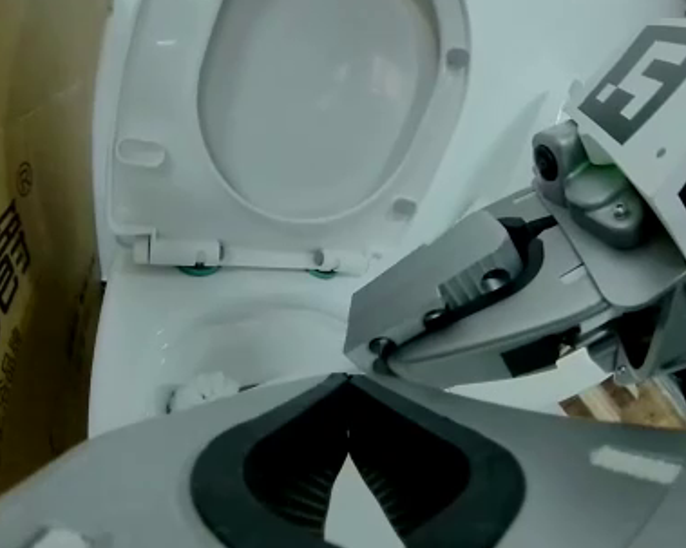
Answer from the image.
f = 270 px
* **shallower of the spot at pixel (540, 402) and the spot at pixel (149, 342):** The spot at pixel (149, 342).
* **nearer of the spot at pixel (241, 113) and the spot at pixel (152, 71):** The spot at pixel (152, 71).
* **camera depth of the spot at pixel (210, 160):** 8.3 inches.
